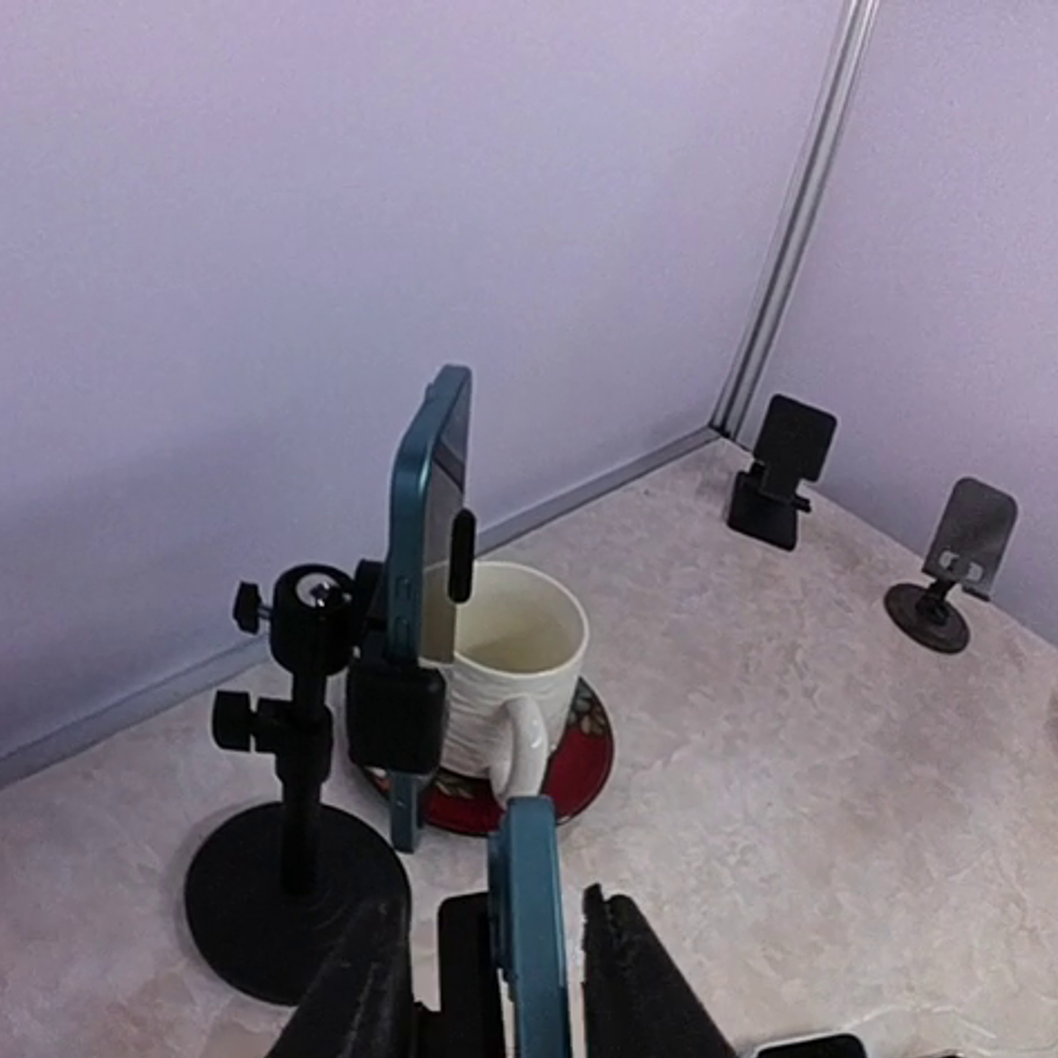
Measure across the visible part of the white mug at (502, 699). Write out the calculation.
Real size ≈ 12.3 cm
Edges: (482, 778), (537, 570)
Size in pixels = √((537 − 482)² + (778 − 570)²) = 215 px
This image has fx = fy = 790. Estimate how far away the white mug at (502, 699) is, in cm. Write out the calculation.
Distance = focal length × real size / size in pixels = 790 × 12.3 / 215 = 45.2 cm
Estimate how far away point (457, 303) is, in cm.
49.7
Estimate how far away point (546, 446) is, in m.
0.673
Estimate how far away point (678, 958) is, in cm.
36.8
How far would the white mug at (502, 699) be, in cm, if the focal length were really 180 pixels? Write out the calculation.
Distance = focal length × real size / size in pixels = 180 × 12.3 / 215 = 10.3 cm
